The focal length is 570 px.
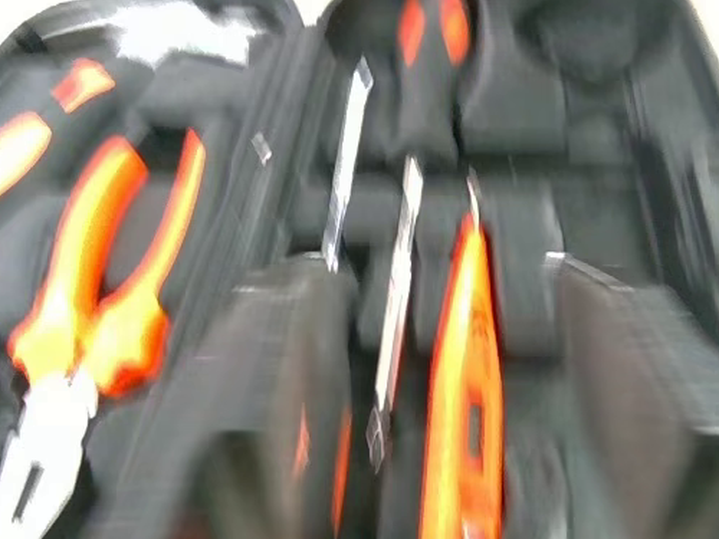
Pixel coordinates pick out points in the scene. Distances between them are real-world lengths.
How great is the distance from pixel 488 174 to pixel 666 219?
5.4 centimetres

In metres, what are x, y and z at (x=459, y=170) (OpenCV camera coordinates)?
(0.033, -0.032, 0.183)

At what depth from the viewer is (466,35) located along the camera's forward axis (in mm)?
209

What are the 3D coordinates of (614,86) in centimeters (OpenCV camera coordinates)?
(8.7, -6.3, 18.7)

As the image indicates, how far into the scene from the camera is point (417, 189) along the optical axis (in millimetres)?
176

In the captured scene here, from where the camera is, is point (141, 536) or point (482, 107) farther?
point (482, 107)

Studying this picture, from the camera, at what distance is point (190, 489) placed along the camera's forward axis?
9.1cm

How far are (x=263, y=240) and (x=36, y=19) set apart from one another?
180mm

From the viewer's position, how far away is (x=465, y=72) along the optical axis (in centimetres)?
20.0

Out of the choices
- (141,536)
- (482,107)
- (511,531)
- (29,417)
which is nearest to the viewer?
(141,536)

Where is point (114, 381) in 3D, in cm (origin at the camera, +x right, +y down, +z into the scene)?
(-6.6, 3.0, 15.8)

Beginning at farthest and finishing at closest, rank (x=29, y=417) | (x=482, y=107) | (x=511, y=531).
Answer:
(x=482, y=107) → (x=29, y=417) → (x=511, y=531)

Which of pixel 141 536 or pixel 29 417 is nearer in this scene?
pixel 141 536

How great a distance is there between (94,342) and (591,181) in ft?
0.51

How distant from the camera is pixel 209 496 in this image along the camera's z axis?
9.6 cm

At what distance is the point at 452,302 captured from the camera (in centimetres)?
15.1

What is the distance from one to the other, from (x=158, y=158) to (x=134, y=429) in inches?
4.11

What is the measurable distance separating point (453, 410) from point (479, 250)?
0.158ft

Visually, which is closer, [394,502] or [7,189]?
[394,502]

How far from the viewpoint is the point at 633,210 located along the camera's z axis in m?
0.17

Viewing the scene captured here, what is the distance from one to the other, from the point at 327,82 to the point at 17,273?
0.399 feet

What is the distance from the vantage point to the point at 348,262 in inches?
6.73

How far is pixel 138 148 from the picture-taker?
0.21m
